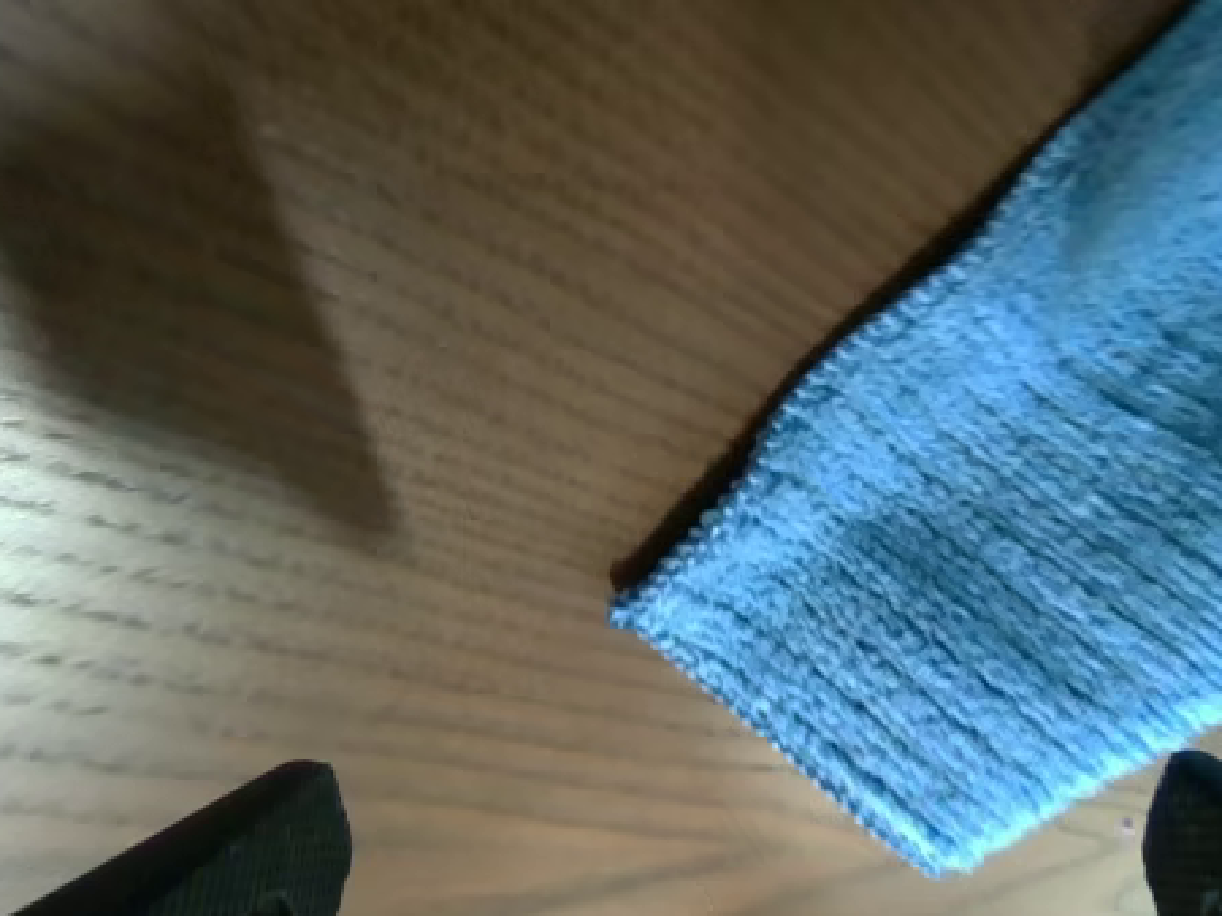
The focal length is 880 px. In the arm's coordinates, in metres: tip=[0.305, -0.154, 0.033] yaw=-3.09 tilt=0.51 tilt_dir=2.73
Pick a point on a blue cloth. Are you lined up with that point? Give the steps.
Blue cloth: pixel (1215, 405)
Spot straight below the gripper: (577, 540)
Offset right in the image ≈ 0.101 m
Offset up in the image ≈ 0.008 m
Image right, in the arm's axes = (cos(yaw), sin(yaw)) = (cos(-3.09), sin(-3.09)) = (-0.999, -0.052)
Image up, in the arm's axes = (-sin(yaw), cos(yaw)) = (0.052, -0.999)
Move = offset right × image right + offset up × image up = 0.101 × (-0.999, -0.052) + 0.008 × (0.052, -0.999) = (-0.100, -0.013) m
New position = tip + move = (0.305, -0.154) + (-0.100, -0.013) = (0.205, -0.167) m
Distance to move = √((-0.100)² + (-0.013)²) = 0.101 m
Lined up (within 0.02 m)? 0.101 ≥ 0.02, so no
